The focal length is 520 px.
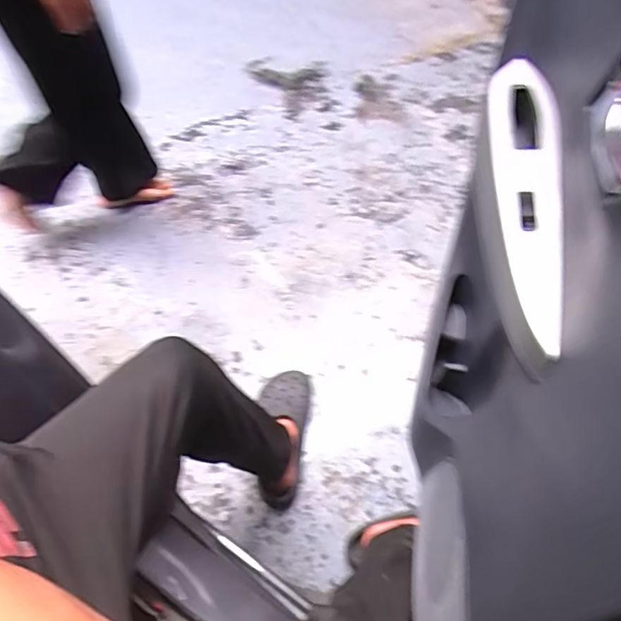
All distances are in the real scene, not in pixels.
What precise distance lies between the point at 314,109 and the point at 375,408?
103.1 centimetres

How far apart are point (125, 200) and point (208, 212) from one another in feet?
0.73

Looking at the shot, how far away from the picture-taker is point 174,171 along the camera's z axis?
61.09 inches

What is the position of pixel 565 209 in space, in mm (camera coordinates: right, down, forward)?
(222, -88, 453)

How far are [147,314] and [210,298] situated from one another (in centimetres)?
15.5

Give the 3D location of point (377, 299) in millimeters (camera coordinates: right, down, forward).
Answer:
(170, -28, 1324)

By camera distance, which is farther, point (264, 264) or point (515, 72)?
point (264, 264)

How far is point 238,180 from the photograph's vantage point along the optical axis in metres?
1.54

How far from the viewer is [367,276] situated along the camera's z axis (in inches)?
53.83

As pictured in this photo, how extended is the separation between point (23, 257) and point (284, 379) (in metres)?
0.79

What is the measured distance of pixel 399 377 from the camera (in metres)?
1.19

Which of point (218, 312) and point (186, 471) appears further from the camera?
point (218, 312)

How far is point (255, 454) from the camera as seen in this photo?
839mm

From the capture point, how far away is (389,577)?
27.08 inches

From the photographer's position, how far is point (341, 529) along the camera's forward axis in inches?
39.88

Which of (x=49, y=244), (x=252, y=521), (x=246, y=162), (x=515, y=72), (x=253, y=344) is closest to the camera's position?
(x=515, y=72)

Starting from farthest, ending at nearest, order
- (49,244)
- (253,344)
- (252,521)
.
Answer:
(49,244) > (253,344) > (252,521)

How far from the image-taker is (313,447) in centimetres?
111.5

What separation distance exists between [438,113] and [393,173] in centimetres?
38.3

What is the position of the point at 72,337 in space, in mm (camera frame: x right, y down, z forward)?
(-559, 64, 1220)

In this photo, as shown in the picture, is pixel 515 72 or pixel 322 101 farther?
pixel 322 101

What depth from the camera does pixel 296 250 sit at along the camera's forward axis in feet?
4.58

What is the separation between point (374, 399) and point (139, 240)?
0.75 meters
